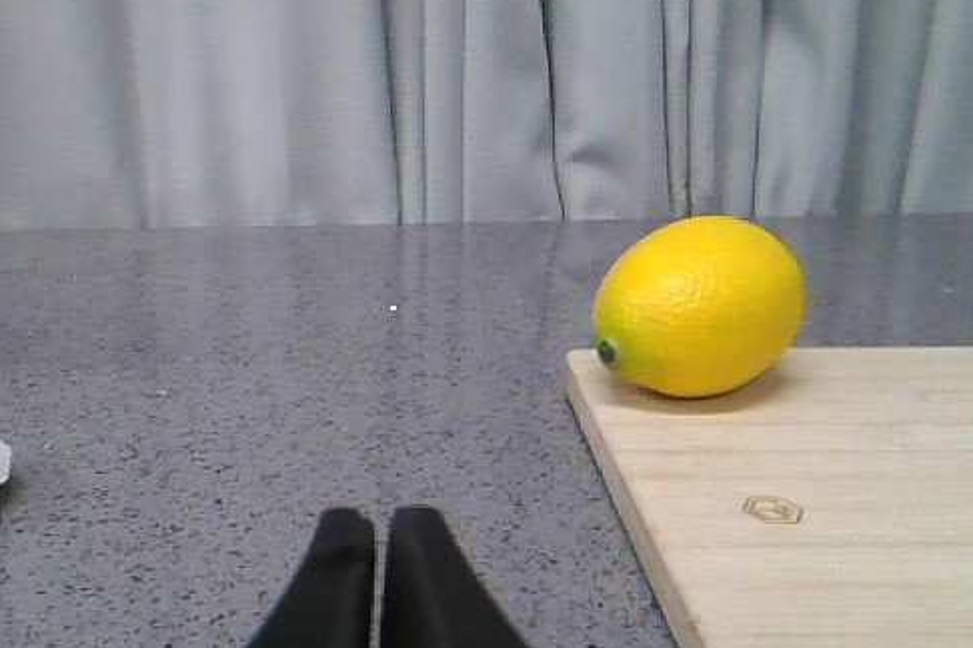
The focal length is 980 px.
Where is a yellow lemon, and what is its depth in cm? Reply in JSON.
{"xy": [697, 307], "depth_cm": 35.0}
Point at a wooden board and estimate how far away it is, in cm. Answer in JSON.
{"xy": [823, 513], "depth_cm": 30.0}
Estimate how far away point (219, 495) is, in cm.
35.4
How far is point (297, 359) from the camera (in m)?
0.478
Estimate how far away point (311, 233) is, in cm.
71.9
